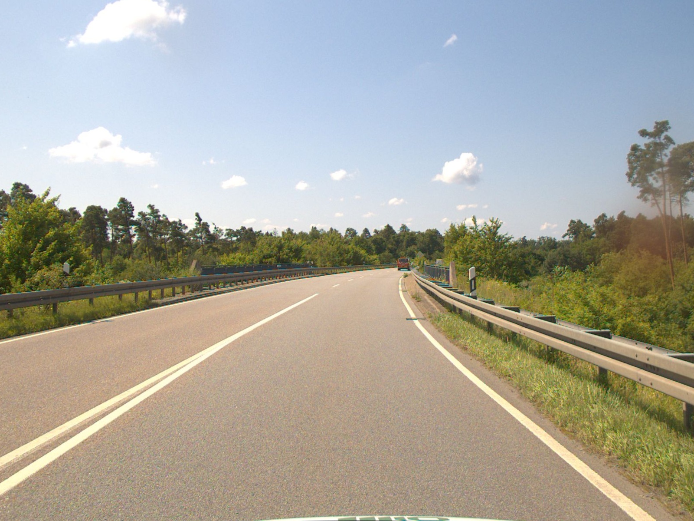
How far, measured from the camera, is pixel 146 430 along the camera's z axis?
20.7ft

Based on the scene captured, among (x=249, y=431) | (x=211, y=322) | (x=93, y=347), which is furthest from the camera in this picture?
(x=211, y=322)

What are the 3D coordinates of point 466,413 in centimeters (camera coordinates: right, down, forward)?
(121, 147, 707)

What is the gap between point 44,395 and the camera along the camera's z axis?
7.89 meters

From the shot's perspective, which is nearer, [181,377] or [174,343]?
[181,377]

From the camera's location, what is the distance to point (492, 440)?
6.02m

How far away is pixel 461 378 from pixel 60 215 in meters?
24.1

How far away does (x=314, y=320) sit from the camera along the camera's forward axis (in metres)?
17.7

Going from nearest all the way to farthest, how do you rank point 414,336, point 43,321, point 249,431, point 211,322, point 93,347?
point 249,431
point 93,347
point 414,336
point 43,321
point 211,322

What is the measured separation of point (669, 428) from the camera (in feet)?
19.6

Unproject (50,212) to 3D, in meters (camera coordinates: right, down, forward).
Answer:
(-11.84, -1.83, 28.19)

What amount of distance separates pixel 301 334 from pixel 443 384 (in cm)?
595

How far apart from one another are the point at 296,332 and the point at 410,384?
20.5 ft

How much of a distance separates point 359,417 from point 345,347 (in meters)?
5.48

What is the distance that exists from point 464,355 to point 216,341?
14.9ft

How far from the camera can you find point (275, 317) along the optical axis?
18278mm

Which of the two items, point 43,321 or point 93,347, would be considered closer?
point 93,347

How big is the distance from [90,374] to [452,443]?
215 inches

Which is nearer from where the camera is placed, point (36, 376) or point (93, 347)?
point (36, 376)

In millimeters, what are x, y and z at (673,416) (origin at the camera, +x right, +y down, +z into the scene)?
(2951, 1340, 6293)

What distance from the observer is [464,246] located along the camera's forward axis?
7704 centimetres

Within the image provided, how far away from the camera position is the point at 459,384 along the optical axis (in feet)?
28.5

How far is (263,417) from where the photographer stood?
682 cm
